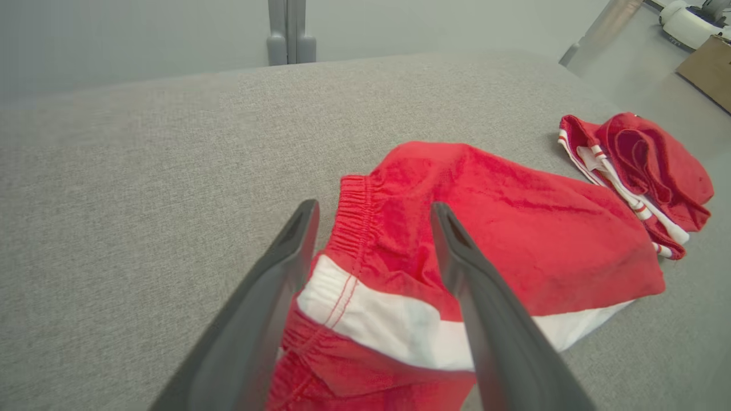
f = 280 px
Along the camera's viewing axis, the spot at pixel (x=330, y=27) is 24.3 inches out.
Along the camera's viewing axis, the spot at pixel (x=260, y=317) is 2.5 inches out.
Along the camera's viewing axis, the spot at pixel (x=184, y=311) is 6.2 inches out.
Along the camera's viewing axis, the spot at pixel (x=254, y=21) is 21.4 inches out.
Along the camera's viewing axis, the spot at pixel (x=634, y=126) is 11.2 inches out.
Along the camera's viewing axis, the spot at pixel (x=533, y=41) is 34.2 inches out.
